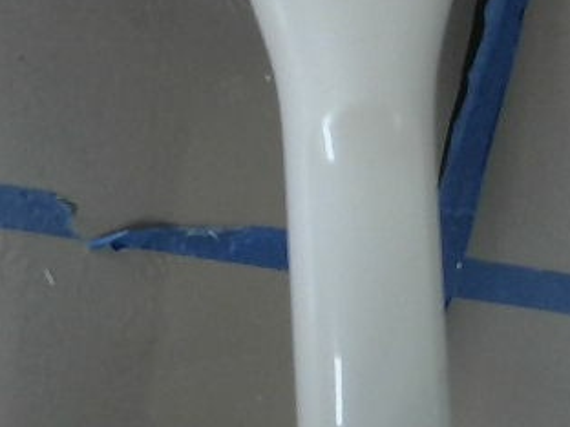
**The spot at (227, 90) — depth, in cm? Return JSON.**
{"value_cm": 17.9}

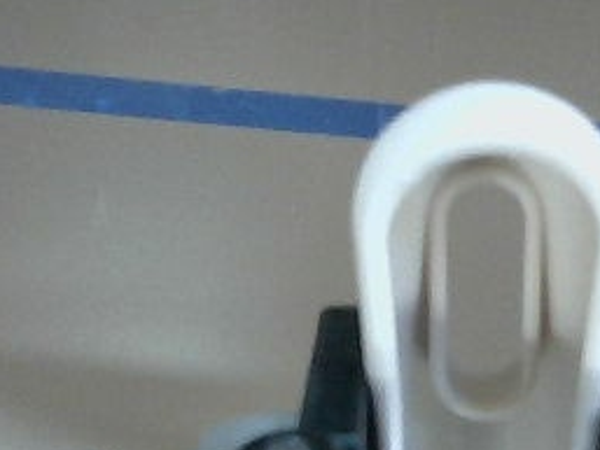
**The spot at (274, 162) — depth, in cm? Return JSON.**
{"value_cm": 25.4}

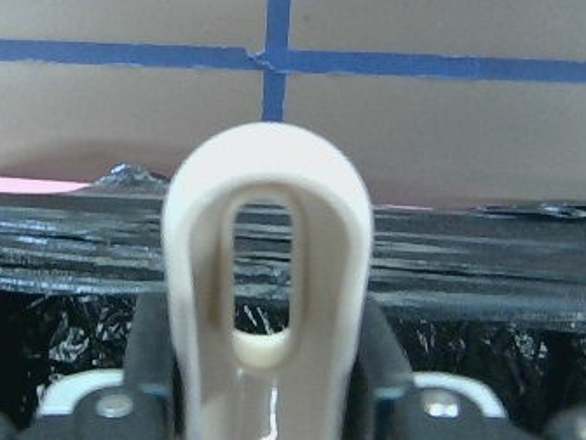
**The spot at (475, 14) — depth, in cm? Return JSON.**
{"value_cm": 35.0}

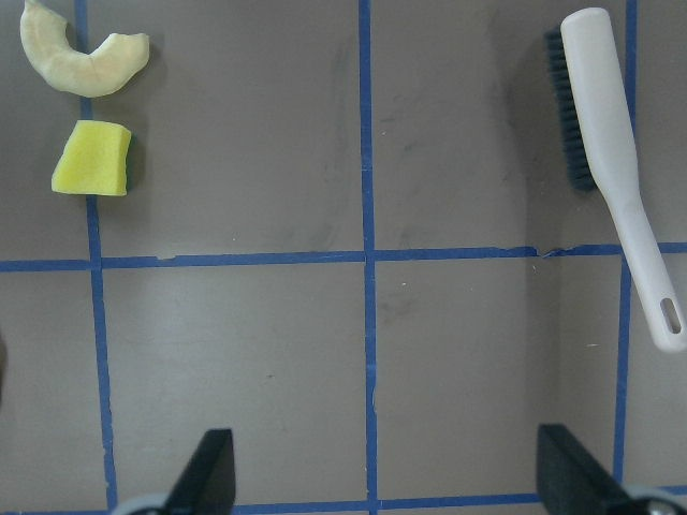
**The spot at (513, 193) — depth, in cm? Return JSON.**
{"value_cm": 44.8}

